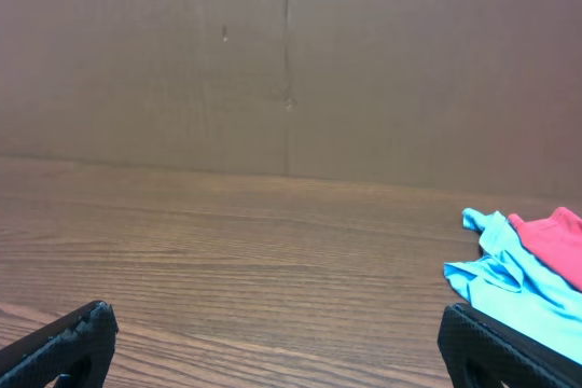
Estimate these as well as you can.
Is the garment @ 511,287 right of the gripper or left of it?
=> right
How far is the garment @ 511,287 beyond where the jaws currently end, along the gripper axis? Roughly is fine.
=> 22 cm
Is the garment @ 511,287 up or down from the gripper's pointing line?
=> down
